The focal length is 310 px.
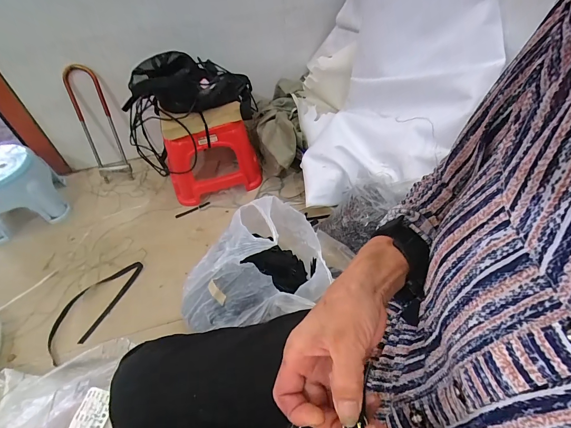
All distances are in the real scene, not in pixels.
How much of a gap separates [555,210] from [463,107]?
29.60 inches

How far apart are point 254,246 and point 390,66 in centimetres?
69.7

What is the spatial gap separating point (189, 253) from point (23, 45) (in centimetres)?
77.7

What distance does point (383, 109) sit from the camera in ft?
3.120

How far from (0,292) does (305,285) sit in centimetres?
93.3

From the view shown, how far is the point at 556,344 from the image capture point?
146 mm

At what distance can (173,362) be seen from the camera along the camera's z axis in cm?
33.5

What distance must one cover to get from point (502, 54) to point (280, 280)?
0.788m

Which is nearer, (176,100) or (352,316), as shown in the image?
(352,316)

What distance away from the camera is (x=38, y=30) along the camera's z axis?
2.812 ft

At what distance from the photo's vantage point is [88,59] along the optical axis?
941 mm

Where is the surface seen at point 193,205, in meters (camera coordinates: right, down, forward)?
(-0.326, -0.031, 1.080)

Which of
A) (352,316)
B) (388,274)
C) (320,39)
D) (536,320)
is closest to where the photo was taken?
(536,320)

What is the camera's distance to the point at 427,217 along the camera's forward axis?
0.998 ft

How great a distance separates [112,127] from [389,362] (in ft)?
3.945

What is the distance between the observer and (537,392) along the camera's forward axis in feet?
0.489

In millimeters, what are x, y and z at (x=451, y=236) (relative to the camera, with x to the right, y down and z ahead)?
(113, 15, 209)

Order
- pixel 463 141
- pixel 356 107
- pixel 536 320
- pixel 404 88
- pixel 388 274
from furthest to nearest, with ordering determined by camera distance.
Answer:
pixel 356 107 > pixel 404 88 > pixel 463 141 > pixel 388 274 > pixel 536 320

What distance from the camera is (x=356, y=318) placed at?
0.715 feet

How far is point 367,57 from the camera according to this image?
96.7 cm

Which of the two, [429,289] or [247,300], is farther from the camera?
[247,300]

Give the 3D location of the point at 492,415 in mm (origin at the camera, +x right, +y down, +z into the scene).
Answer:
(116, 113, 171)

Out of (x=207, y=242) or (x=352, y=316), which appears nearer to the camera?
(x=352, y=316)
